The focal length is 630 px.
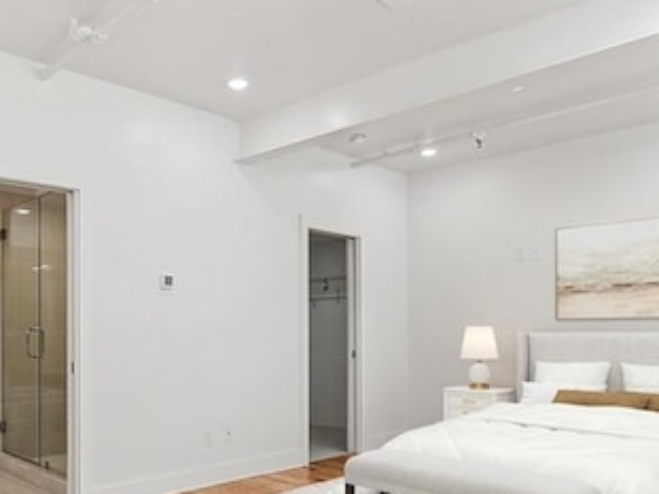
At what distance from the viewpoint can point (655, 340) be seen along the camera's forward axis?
5.35m

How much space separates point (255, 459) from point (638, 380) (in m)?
2.93

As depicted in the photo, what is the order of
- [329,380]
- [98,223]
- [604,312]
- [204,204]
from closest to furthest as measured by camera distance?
[98,223]
[204,204]
[604,312]
[329,380]

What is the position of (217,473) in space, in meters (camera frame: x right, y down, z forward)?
(-0.85, 1.73, 4.60)

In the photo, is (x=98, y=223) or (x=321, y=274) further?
(x=321, y=274)

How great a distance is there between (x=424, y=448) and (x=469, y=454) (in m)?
0.27

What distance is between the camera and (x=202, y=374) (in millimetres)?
4591

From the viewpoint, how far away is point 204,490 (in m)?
4.38

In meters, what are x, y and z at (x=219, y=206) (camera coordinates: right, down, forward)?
(-0.88, -0.31, 4.93)

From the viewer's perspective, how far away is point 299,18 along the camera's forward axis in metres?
3.58

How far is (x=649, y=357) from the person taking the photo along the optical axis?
17.5 ft

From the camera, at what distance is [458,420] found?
4303 mm

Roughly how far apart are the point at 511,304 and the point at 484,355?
617 mm

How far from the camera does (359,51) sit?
4.07 meters

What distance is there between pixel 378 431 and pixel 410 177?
2.64 m

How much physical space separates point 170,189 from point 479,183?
10.5 ft

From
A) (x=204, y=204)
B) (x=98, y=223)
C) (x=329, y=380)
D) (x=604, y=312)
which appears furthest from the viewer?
(x=329, y=380)

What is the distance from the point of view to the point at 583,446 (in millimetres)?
3607

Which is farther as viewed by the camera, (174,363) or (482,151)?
(482,151)

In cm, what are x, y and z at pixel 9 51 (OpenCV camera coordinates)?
(-193, -118, 368)

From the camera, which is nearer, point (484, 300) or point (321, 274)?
point (484, 300)

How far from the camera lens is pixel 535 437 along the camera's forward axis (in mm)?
3826

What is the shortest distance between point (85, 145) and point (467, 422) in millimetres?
3076
